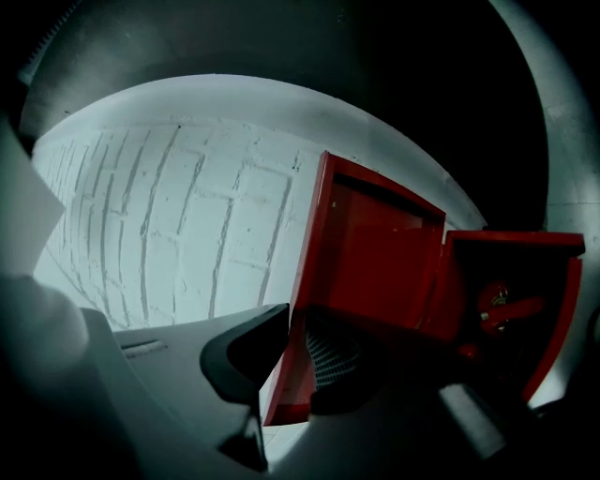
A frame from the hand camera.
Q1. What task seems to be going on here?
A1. Opening or closing a red cabinet

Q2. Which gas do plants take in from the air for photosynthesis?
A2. Carbon dioxide

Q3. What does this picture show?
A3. A fisheye view from a gripper shows an open red metal cabinet mounted beside a white painted brick wall, with dark gripper parts in the foreground.

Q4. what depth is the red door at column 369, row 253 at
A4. 0.115m

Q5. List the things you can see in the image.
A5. A white brick wall, an open red cabinet with red fittings inside, and white and black gripper parts.

